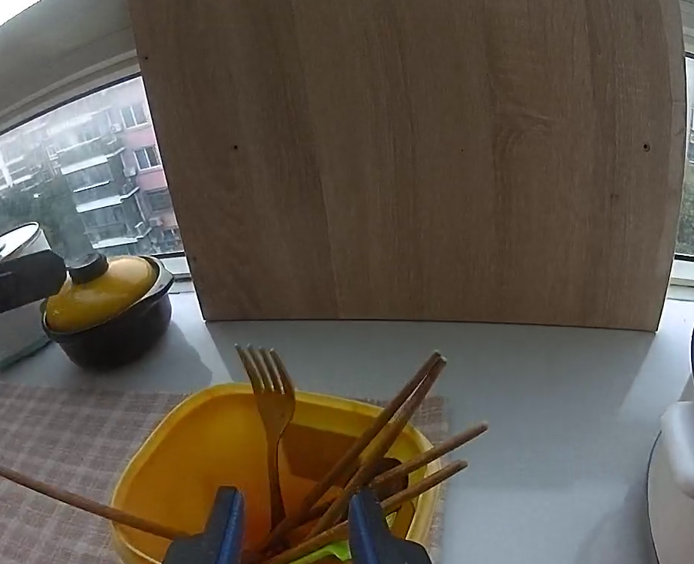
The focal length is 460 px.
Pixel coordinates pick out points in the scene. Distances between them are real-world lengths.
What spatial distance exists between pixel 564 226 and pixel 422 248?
0.501ft

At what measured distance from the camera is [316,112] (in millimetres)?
431

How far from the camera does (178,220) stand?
0.51 meters

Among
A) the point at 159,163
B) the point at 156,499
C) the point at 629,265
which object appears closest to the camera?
the point at 156,499

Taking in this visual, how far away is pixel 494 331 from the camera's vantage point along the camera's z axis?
488mm

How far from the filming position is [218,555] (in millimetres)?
79

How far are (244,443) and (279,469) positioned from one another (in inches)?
1.19

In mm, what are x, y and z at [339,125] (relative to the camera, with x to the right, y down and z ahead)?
(-4, -154, 435)

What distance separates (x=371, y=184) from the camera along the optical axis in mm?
456

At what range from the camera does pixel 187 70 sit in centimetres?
42.7

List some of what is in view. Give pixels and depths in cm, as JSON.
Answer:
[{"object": "large wooden board", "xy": [422, 143], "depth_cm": 42.9}, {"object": "pink checked cloth", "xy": [46, 443], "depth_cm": 40.3}, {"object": "brown fork", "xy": [271, 413], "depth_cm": 24.4}, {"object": "green utensil", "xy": [294, 559], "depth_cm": 19.6}]

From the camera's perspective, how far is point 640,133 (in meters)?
0.38

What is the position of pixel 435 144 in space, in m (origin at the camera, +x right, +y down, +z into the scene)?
(0.086, -0.134, 0.428)

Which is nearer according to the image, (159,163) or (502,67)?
(502,67)

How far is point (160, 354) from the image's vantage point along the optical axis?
515 mm

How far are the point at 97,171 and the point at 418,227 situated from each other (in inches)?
19.55

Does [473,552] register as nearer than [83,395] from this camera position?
Yes

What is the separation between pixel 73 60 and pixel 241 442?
51.0 centimetres
